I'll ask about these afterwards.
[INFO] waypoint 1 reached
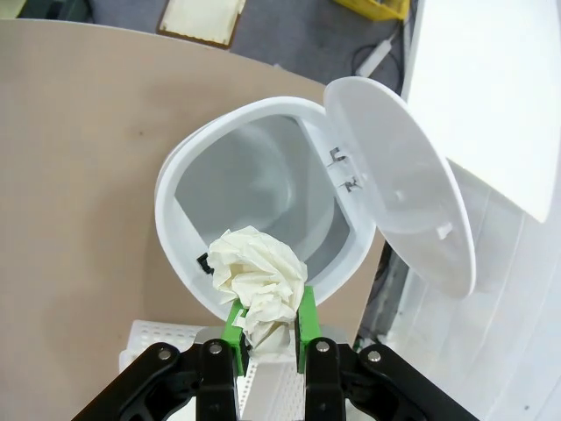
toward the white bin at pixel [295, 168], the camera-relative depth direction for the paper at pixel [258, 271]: farther
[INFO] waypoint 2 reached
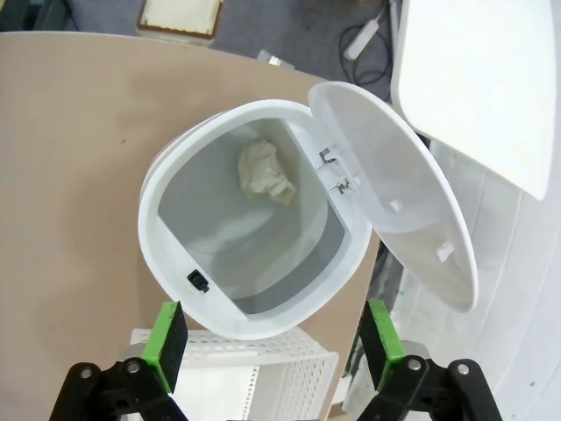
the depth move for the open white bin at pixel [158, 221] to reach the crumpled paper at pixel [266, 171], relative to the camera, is farther
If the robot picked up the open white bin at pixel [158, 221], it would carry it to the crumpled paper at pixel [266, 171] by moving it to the right in the frame.
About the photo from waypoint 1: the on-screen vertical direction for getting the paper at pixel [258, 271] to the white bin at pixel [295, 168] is up
